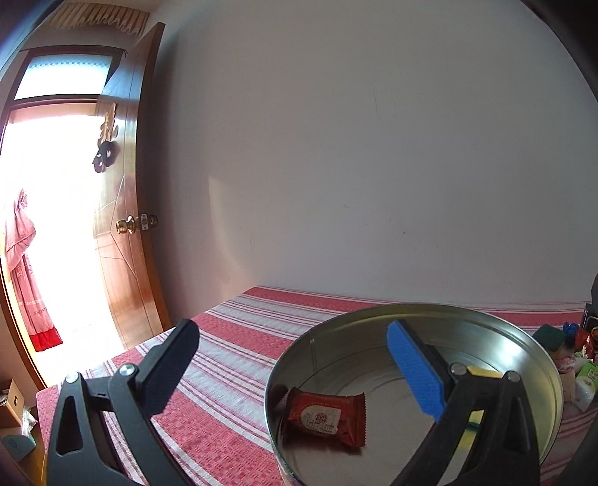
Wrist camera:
range the red snack packet located at (323,415) to the point at (270,117) = 22 in
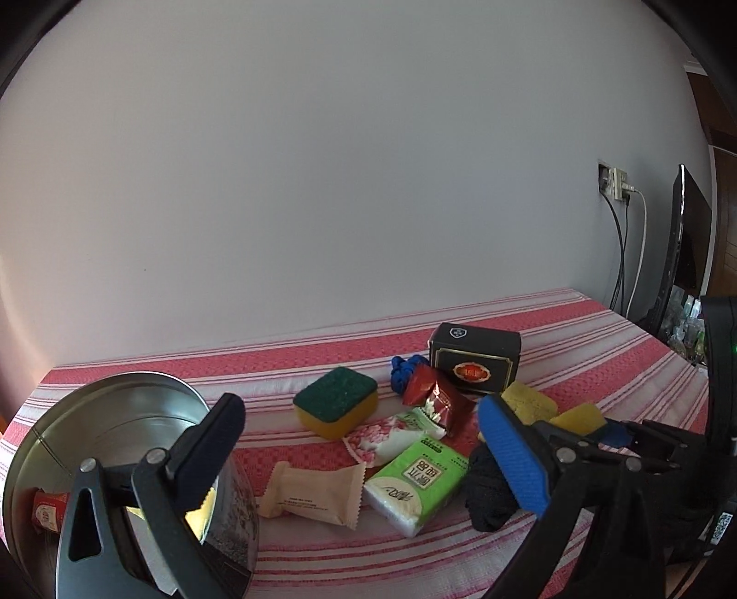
range the black box located at (474,359) to the green tissue pack located at (414,484) = 5 in
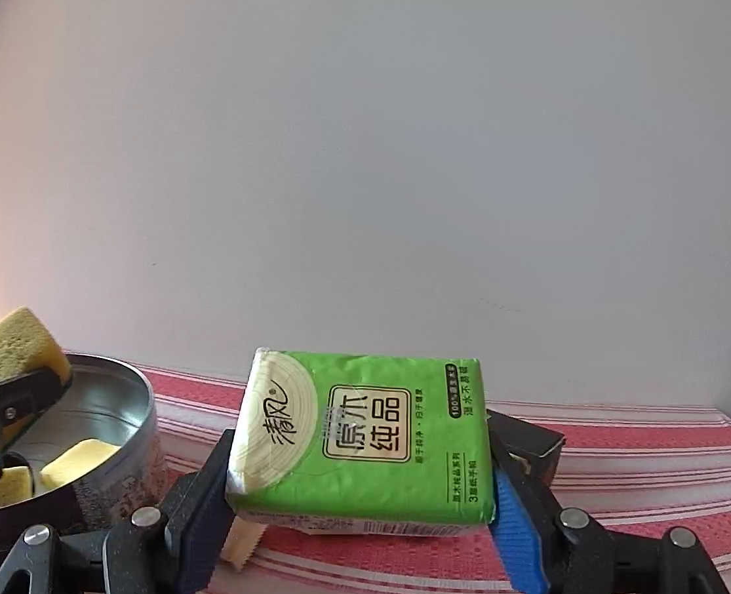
range the green tissue pack located at (363,436) to the point at (73,289) = 24 in
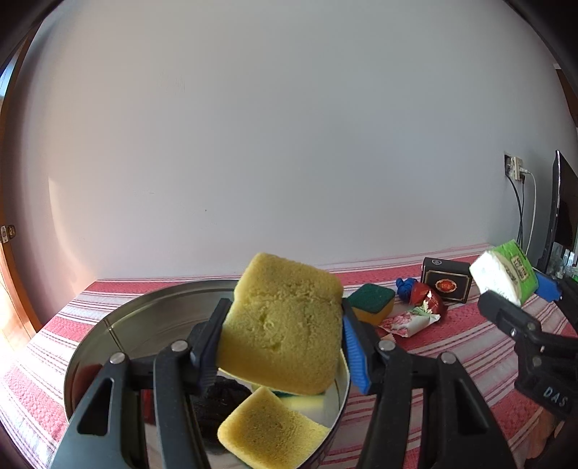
range the red-striped tablecloth located at (452,343) to the floral sachet located at (408,321) = 3 in
